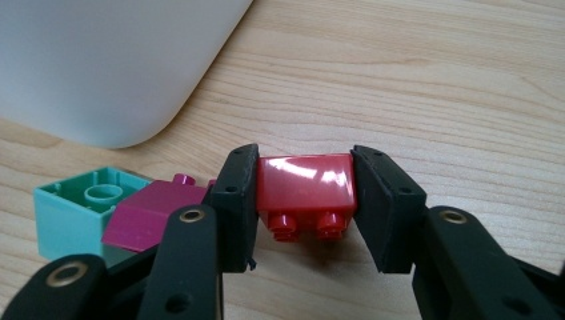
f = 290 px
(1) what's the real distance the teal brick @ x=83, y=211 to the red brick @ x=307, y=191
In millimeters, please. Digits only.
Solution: 76
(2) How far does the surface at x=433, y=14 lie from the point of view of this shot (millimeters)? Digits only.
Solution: 166
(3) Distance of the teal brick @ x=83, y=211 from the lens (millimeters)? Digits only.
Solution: 97
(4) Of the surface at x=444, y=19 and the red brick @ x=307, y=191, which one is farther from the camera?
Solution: surface at x=444, y=19
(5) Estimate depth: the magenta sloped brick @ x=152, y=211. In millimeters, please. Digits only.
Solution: 95
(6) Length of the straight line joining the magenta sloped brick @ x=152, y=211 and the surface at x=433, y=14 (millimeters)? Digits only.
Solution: 180
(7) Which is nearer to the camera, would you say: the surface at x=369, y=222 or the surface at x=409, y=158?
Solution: surface at x=369, y=222
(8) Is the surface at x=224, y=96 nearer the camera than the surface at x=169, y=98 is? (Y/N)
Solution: N
